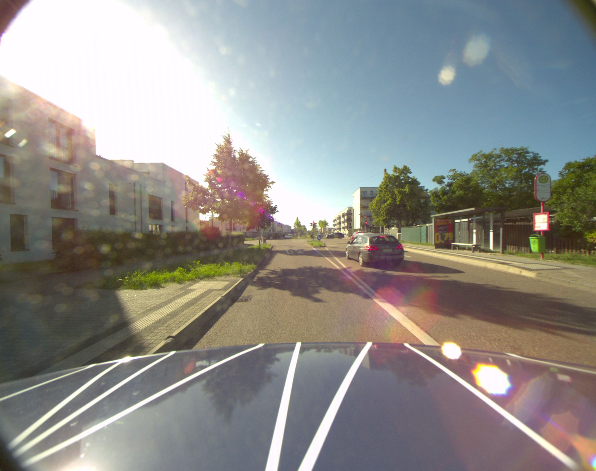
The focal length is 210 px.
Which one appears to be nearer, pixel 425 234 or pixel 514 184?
pixel 425 234

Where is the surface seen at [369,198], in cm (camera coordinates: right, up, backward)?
(2239, 1247, -6699)

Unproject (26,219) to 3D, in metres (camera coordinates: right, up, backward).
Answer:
(-14.32, 0.98, -10.99)

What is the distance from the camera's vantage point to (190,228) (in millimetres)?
27803

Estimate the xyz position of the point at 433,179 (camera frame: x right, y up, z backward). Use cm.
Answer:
(2109, 920, -3279)

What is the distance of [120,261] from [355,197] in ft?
239

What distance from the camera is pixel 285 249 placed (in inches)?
873

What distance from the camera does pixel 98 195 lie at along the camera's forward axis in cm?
1494

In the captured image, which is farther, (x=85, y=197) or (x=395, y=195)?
(x=395, y=195)

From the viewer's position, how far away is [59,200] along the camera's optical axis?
41.6 feet

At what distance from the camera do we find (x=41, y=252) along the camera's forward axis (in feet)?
38.0

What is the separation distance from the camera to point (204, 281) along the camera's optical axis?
7.00m

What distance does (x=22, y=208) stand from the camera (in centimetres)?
1078

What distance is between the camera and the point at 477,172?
107 ft

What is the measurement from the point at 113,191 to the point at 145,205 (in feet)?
10.7

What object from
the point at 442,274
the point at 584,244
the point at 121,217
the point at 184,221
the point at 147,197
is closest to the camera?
the point at 442,274

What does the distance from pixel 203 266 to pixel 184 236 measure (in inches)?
240

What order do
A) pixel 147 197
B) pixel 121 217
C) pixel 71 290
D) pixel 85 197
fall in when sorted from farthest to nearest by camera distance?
pixel 147 197 > pixel 121 217 > pixel 85 197 > pixel 71 290

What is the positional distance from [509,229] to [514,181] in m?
25.3

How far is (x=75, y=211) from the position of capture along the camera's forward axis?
1344cm

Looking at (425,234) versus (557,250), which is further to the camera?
(425,234)

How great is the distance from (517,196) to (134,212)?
4375cm

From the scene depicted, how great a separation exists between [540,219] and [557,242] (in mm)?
2034
